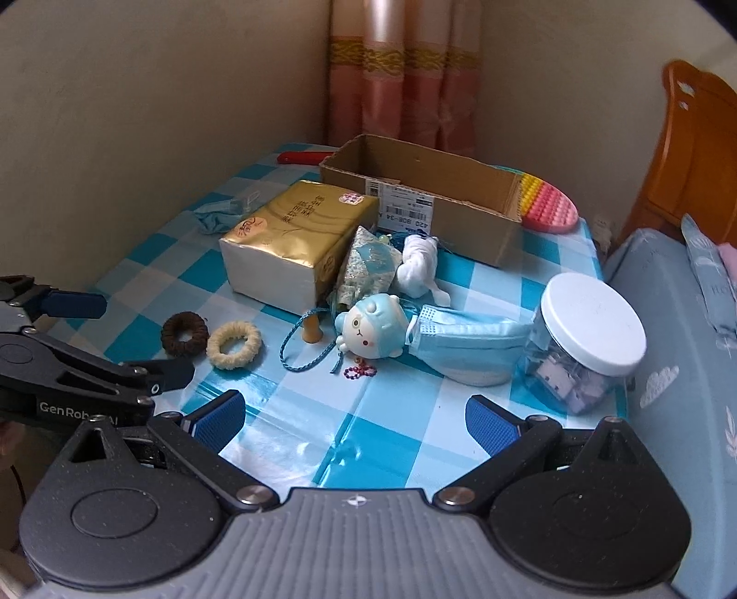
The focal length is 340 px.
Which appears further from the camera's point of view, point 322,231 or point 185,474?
point 322,231

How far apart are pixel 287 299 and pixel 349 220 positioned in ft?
0.292

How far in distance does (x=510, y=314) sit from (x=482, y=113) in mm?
999

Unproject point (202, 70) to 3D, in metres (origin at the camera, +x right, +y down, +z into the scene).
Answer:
(-0.208, -0.333, 0.342)

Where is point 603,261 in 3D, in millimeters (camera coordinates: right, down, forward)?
(927, -207, 1035)

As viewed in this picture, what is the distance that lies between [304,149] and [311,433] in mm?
530

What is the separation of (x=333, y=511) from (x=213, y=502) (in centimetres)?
2.2

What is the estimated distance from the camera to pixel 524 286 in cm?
34.4

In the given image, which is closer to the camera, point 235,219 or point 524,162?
point 235,219

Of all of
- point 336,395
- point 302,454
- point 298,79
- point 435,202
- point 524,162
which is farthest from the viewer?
point 524,162

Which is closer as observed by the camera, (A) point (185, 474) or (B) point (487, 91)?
(A) point (185, 474)

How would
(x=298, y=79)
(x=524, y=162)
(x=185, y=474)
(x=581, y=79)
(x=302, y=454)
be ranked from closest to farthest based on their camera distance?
(x=185, y=474), (x=302, y=454), (x=298, y=79), (x=581, y=79), (x=524, y=162)

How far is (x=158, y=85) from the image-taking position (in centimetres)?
29.2

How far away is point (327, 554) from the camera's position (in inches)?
1.69

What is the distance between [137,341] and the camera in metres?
0.268

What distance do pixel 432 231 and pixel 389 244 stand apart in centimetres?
7.8

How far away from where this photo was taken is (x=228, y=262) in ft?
0.947

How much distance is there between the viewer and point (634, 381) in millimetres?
620

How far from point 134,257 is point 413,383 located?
35.1 cm

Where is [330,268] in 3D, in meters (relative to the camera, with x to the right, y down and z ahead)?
(-0.021, -0.039, 0.280)

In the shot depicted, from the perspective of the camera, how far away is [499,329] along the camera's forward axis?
224 mm

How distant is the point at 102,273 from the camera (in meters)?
0.330

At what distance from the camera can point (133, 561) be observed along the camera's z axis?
3.3 cm
